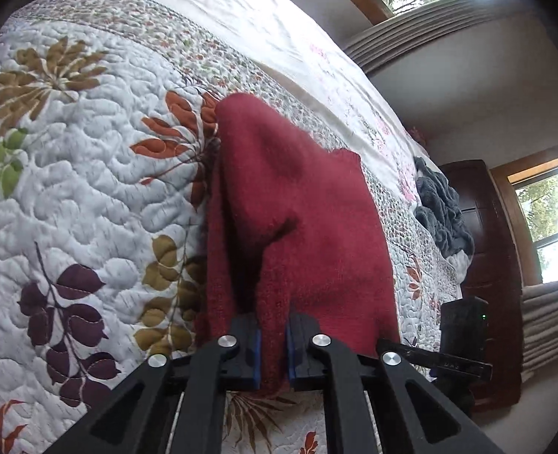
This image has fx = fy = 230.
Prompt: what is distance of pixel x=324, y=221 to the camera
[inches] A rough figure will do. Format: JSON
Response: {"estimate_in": 8}

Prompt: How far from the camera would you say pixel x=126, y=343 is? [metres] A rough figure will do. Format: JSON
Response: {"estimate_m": 0.10}

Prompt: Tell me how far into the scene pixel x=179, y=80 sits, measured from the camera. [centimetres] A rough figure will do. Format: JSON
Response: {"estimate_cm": 19}

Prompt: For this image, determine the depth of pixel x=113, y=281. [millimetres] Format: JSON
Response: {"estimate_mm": 105}

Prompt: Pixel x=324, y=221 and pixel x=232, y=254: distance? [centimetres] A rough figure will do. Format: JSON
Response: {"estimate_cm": 9}

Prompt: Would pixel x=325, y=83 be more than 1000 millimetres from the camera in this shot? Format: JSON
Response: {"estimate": false}

